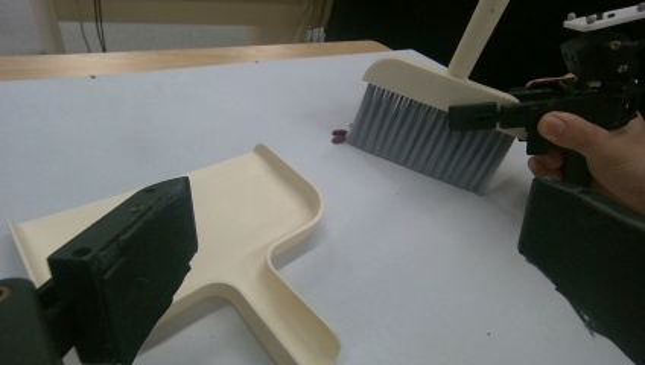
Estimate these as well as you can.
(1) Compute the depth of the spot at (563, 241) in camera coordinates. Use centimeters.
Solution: 7.6 cm
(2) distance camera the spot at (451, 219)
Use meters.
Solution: 0.298 m
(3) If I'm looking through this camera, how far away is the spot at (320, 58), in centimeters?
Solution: 53.9 cm
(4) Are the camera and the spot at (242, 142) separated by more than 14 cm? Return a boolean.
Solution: True
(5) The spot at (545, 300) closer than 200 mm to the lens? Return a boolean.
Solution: False
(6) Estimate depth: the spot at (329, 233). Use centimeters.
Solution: 25.1 cm
